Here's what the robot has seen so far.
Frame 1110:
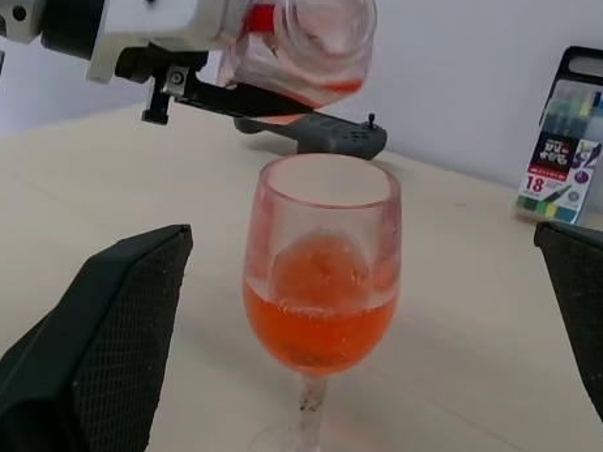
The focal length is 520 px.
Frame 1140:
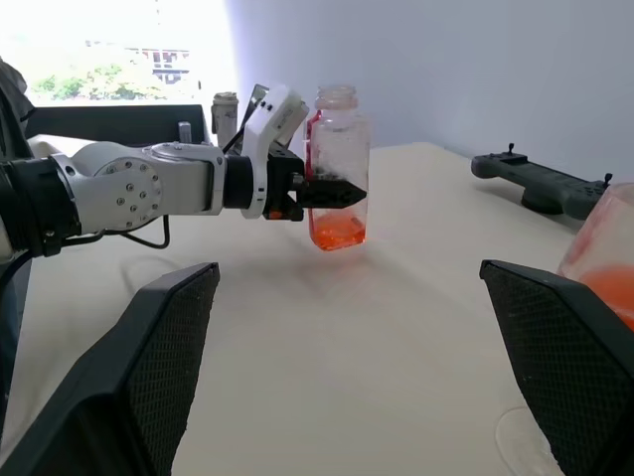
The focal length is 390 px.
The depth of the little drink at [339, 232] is 0.42 m.
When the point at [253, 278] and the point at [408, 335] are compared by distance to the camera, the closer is the point at [408, 335].
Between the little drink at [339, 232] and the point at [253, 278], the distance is 0.10 m.
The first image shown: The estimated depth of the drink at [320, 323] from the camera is 0.22 m.
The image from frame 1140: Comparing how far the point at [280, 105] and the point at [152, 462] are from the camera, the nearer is the point at [152, 462].
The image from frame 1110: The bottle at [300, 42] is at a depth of 0.20 m.
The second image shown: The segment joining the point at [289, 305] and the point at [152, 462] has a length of 0.30 m.
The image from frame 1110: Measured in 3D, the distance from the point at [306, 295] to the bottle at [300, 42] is 0.10 m.
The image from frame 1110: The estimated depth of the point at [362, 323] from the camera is 0.22 m.
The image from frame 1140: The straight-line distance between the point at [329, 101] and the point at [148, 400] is 0.33 m.
